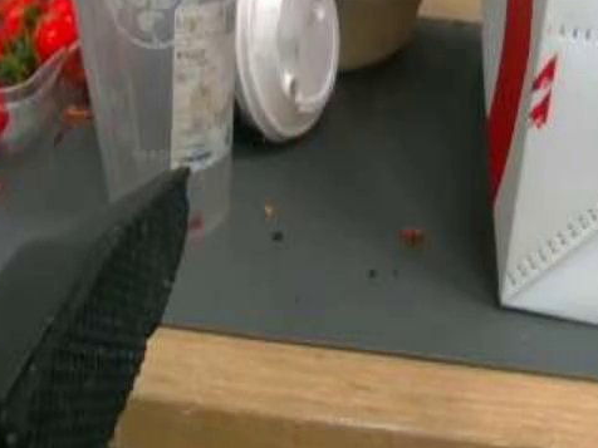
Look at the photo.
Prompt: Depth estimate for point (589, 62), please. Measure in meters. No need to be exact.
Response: 0.22

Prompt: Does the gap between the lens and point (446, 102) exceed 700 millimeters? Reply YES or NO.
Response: NO

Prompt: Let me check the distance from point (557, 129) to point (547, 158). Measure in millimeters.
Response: 10

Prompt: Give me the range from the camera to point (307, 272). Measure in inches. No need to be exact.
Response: 12

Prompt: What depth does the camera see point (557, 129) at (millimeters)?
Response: 232

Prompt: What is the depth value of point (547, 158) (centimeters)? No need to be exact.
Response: 24

